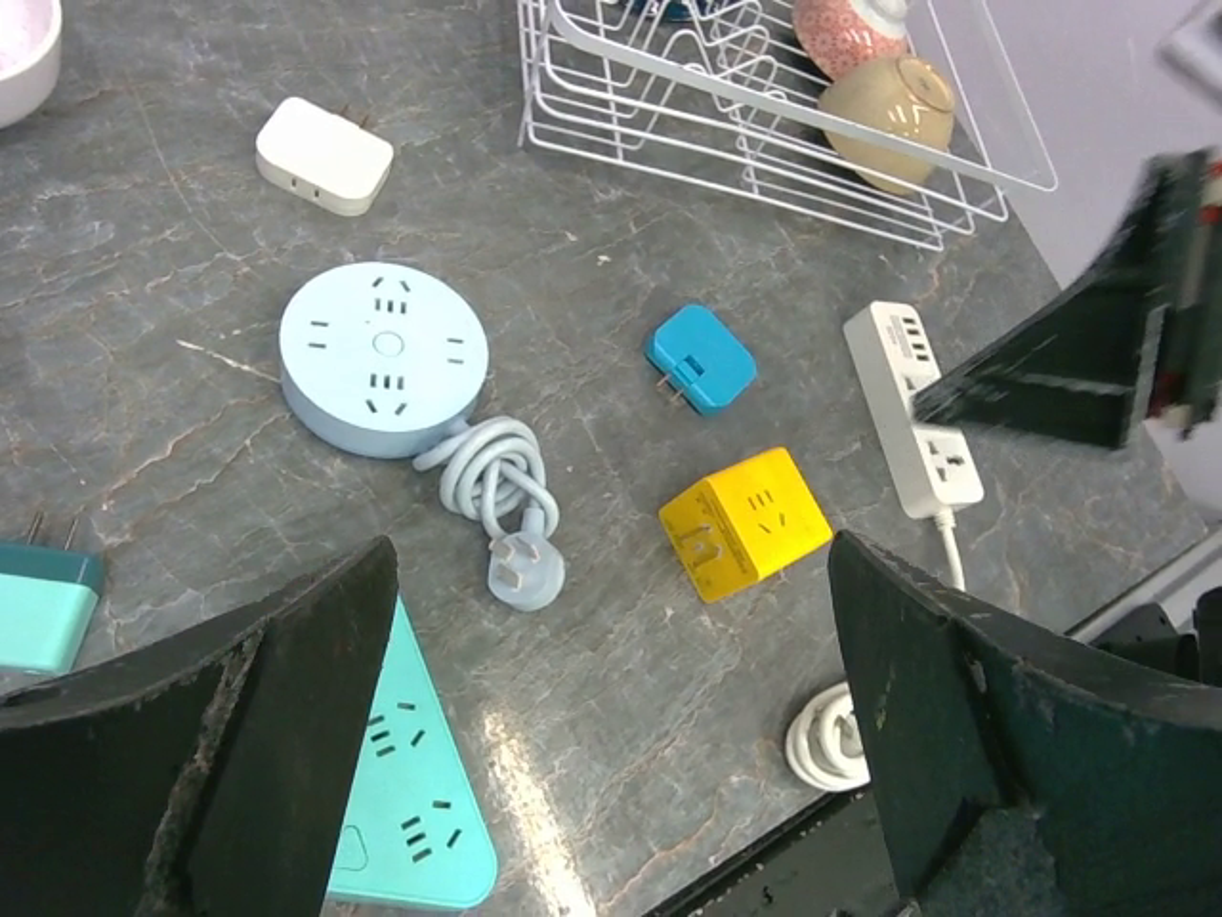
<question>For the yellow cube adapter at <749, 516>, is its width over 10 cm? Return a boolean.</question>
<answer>false</answer>
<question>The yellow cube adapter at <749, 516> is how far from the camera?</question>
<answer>about 0.387 m</answer>
